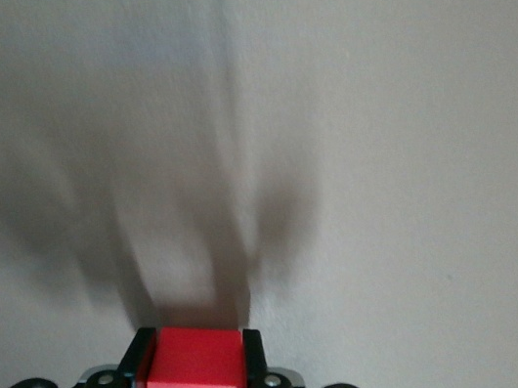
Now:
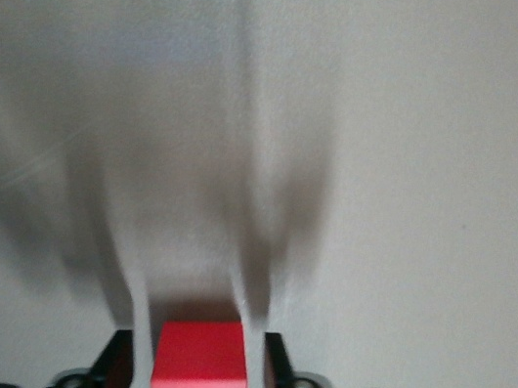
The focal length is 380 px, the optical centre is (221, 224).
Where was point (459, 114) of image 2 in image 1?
[433, 180]
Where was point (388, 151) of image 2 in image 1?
[370, 217]
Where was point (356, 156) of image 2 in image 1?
[341, 224]
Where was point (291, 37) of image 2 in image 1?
[272, 126]
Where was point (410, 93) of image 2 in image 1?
[386, 165]
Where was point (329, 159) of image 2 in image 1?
[316, 228]
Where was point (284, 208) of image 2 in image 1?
[278, 275]
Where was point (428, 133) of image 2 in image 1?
[406, 198]
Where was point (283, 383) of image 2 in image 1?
on the gripper
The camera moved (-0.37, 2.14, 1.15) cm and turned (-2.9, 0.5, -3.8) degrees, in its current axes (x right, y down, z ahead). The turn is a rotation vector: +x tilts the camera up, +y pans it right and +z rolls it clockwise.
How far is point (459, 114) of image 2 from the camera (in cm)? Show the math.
Match in image 1: (433, 180)
Lens distortion: small
Without the rotation = (433, 180) rotated by (2.9, -0.5, 3.8) degrees = (433, 175)
Shift in y = 175 - 114 = 61 px
Pixels from centre = 175 - 224 = -49 px
Depth = (focal length × move down - pixels from centre × move ahead) / shift = (380 × 2.14 - (-49) × 1.15) / 61 = (813.2 - (-56.35)) / 61 = 869.55 / 61 = 14.3 cm
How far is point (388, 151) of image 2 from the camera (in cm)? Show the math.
Match in image 1: (370, 217)
Lens distortion: small
Without the rotation = (370, 217) rotated by (2.9, -0.5, 3.8) degrees = (367, 208)
Shift in y = 208 - 151 = 57 px
Pixels from centre = 208 - 224 = -16 px
Depth = (focal length × move down - pixels from centre × move ahead) / shift = (380 × 2.14 - (-16) × 1.15) / 57 = (813.2 - (-18.4)) / 57 = 831.6 / 57 = 14.6 cm
